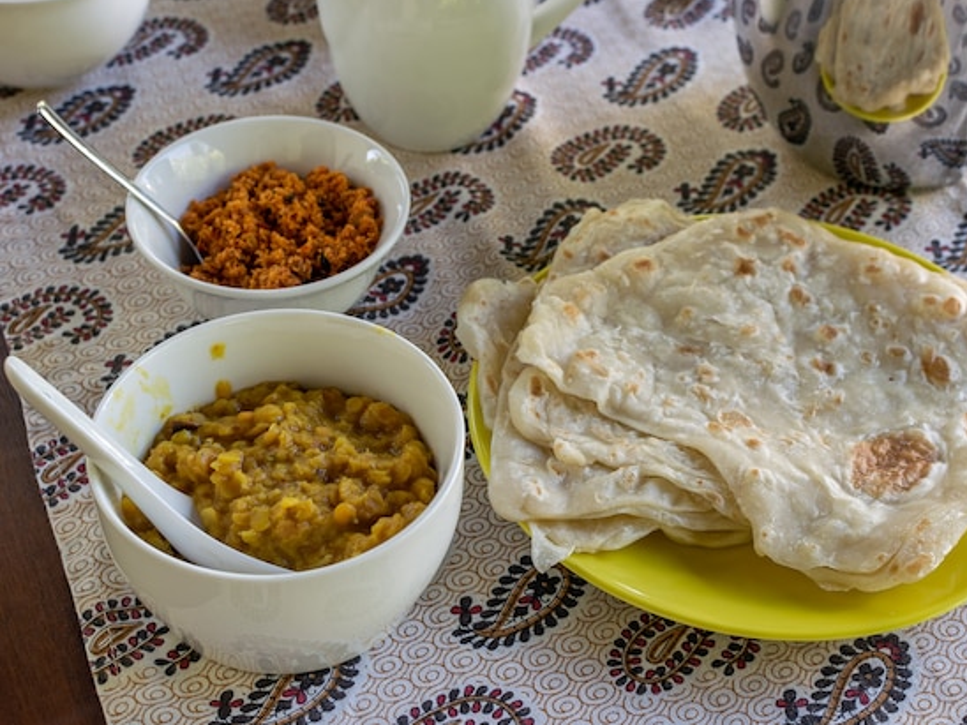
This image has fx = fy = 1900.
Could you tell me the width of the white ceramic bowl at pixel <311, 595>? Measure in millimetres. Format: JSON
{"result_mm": 148}
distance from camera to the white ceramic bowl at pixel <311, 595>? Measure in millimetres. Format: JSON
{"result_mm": 720}
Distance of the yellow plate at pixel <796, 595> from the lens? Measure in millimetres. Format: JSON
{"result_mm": 787}
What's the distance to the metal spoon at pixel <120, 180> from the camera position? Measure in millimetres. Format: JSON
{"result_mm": 892}
